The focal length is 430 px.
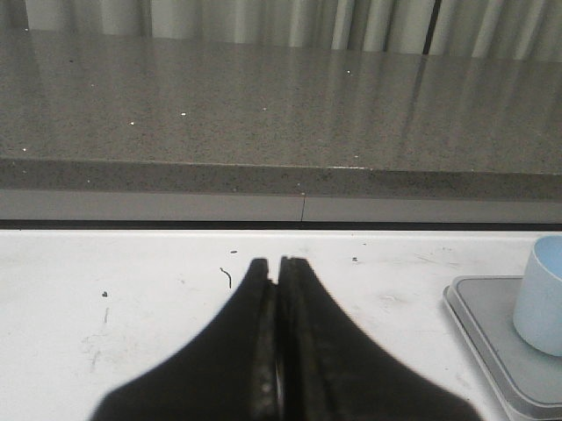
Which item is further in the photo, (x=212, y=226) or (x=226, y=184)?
(x=212, y=226)

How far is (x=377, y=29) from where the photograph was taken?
1084 millimetres

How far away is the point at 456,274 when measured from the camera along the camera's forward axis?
511 millimetres

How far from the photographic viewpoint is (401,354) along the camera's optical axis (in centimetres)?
40.4

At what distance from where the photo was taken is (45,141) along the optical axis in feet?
1.709

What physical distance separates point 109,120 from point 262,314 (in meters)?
0.565

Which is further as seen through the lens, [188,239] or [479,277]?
[188,239]

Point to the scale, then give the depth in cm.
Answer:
[486, 329], 38.9 cm

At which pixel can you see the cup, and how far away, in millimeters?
(543, 298), 347 millimeters

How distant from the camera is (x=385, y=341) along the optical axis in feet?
1.367

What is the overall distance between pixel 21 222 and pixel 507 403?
542mm

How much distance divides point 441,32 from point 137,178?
91.1 centimetres

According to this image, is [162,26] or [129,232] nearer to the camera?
[129,232]

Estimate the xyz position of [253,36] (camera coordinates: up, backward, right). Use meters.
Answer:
(0.386, -1.077, -0.071)

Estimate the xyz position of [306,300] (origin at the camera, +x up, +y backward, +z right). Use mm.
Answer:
(-24, -96, 5)

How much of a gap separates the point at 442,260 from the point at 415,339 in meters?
0.143

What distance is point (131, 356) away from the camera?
15.02 inches

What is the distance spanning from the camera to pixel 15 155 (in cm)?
48.5

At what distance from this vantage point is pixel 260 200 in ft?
1.772
